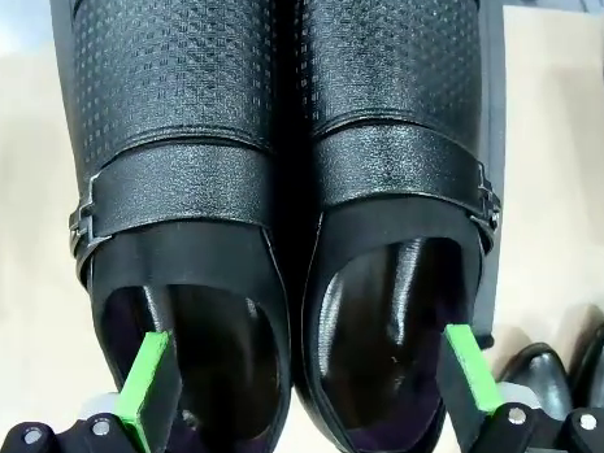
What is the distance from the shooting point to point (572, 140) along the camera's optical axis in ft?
1.066

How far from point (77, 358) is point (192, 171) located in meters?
0.244

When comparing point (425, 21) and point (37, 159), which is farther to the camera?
point (37, 159)

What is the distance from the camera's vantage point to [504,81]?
214mm

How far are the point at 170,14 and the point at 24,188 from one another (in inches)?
8.55

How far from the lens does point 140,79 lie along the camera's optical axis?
134 millimetres

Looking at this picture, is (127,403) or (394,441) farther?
(394,441)

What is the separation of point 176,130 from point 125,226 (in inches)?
1.23

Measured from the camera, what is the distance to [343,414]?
6.28 inches

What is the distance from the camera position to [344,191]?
0.139 metres

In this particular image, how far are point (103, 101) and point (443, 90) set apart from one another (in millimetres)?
112

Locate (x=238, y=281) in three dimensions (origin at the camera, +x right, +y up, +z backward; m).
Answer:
(-0.017, -0.015, -0.128)

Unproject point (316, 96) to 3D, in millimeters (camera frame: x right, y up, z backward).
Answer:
(5, 42, -148)

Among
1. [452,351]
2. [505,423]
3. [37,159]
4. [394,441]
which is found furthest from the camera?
[37,159]

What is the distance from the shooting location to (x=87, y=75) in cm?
14.3

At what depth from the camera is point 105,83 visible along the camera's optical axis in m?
0.138

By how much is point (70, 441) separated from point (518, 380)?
309 millimetres

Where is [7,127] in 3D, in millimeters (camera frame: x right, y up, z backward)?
(-208, 67, -281)

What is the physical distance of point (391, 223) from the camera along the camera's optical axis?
0.132 meters

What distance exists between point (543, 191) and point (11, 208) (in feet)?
1.282

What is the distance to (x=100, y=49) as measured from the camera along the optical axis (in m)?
0.141

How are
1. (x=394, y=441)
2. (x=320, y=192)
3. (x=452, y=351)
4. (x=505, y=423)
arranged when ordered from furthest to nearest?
(x=394, y=441) → (x=320, y=192) → (x=452, y=351) → (x=505, y=423)

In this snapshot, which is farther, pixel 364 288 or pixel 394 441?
pixel 394 441
